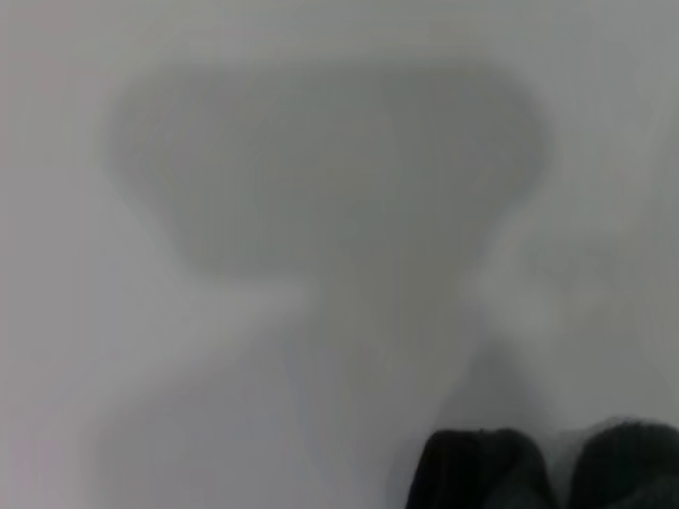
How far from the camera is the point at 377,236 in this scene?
210 mm

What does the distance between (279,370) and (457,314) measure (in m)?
0.045

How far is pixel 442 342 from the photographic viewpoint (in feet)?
0.677

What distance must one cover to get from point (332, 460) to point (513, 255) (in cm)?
6.5

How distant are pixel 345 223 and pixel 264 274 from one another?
23 millimetres

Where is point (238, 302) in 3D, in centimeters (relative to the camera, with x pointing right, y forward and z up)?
(-2.4, 21.1, -1.2)

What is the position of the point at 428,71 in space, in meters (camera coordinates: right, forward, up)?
(0.022, 0.213, 0.045)

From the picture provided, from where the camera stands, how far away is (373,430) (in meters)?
0.205

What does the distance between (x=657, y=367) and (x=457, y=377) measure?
1.84 inches

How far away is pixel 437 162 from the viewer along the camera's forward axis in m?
0.210

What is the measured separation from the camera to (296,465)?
0.676 ft

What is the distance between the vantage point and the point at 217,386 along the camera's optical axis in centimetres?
20.9

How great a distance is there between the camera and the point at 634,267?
0.205 m

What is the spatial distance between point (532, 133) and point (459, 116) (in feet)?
0.059

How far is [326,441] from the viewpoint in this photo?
0.676 ft

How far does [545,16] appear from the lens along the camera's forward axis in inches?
8.37

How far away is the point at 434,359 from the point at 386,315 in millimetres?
16

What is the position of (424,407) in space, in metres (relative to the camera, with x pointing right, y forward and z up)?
(0.020, 0.205, -0.036)
